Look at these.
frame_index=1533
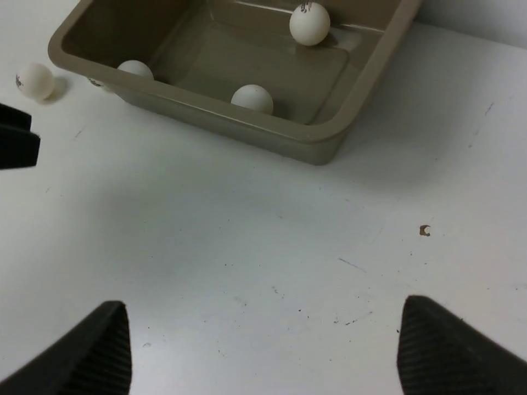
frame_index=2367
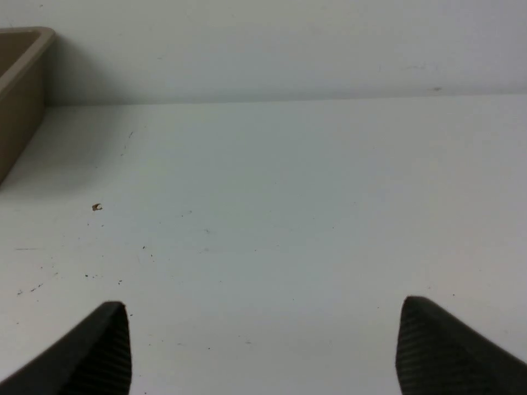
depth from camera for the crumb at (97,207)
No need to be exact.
Roughly 0.42 metres.
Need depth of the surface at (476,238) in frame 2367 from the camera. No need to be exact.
Roughly 0.38 metres.
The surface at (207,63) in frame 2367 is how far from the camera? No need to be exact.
Roughly 0.57 metres.
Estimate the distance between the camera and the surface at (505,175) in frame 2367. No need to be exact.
Roughly 0.45 metres.
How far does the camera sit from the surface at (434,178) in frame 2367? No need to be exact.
Roughly 0.45 metres.
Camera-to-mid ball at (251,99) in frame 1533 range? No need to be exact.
Roughly 0.45 metres.
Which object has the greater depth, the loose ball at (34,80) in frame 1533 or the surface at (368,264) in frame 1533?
The loose ball at (34,80) in frame 1533.
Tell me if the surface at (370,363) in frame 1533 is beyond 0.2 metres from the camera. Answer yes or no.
Yes.
